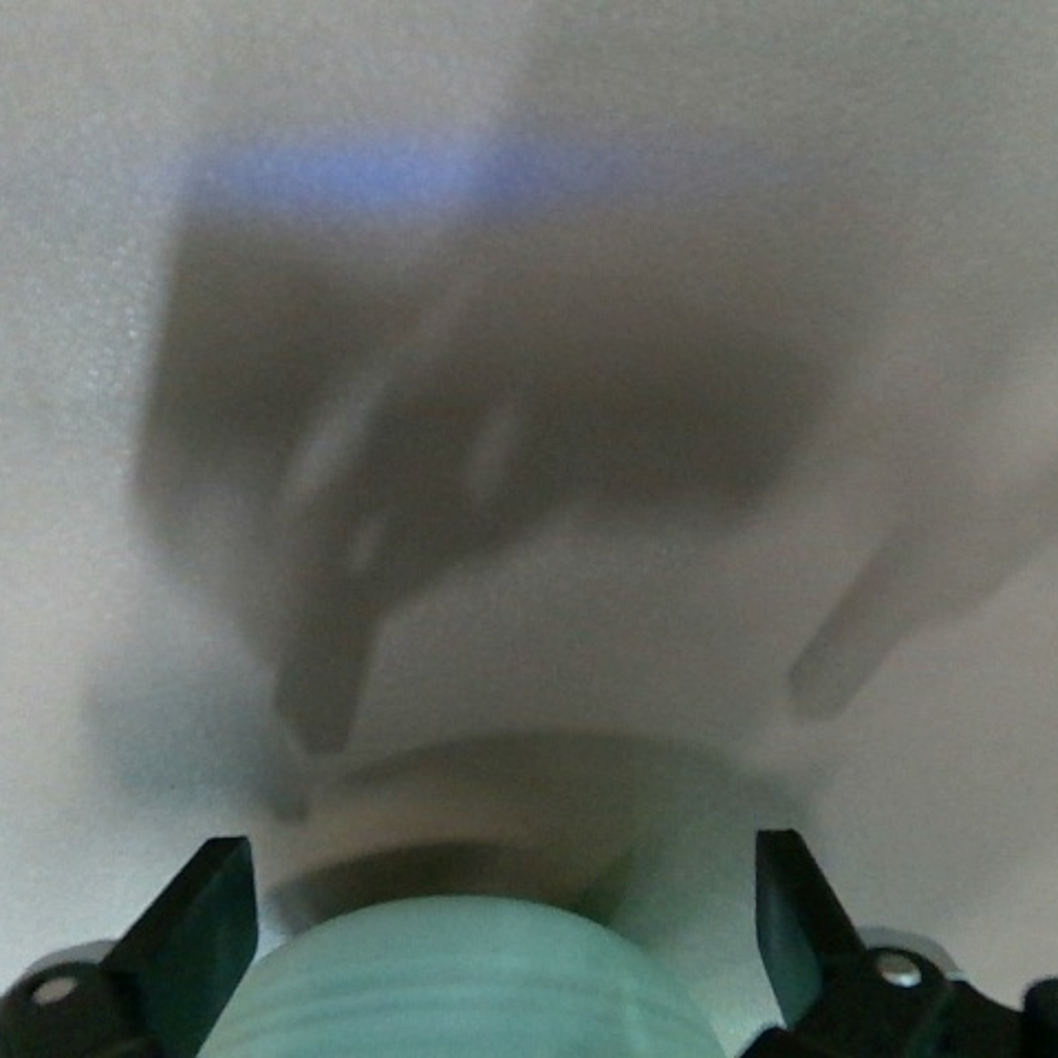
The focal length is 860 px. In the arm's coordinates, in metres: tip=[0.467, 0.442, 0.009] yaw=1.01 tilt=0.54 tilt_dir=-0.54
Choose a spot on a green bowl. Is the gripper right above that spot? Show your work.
Green bowl: at (461, 992)
Where the gripper would land: (510, 795)
Gap right in the picture ≈ -0.008 m
Gap up in the picture ≈ -0.006 m
Picture right, in the arm's axes = (cos(yaw), sin(yaw)) = (cos(1.01), sin(1.01)) = (0.532, 0.847)
Picture up, in the arm's axes = (-sin(yaw), cos(yaw)) = (-0.847, 0.532)
Move = gap right × picture right + gap up × picture up = -0.008 × (0.532, 0.847) + (-0.006) × (-0.847, 0.532) = (0.001, -0.010) m
New position = tip + move = (0.467, 0.442) + (0.001, -0.010) = (0.468, 0.432) m
Length of the move = √(0.001² + (-0.010)²) = 0.010 m
Lined up (within 0.02 m)? 0.010 < 0.02, so yes
